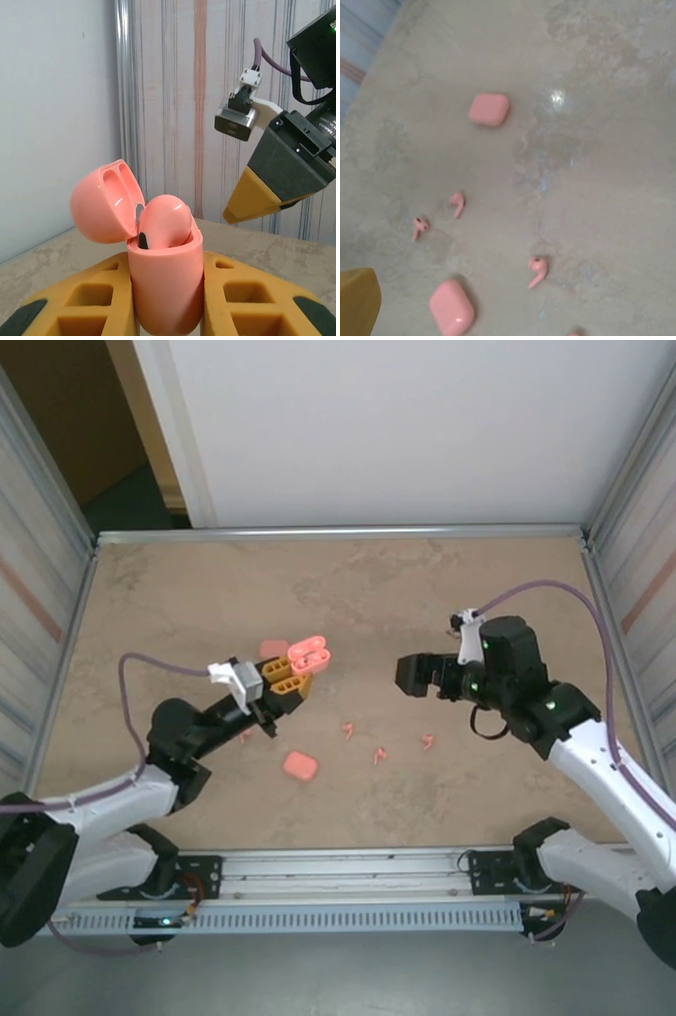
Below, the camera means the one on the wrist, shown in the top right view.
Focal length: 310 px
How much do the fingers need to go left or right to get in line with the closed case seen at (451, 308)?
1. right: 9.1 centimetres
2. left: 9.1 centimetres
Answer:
2. left: 9.1 centimetres
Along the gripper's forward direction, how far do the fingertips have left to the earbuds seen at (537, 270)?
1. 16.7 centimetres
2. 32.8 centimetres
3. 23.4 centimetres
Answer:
1. 16.7 centimetres
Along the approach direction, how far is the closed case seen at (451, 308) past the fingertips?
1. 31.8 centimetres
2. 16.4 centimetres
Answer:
2. 16.4 centimetres
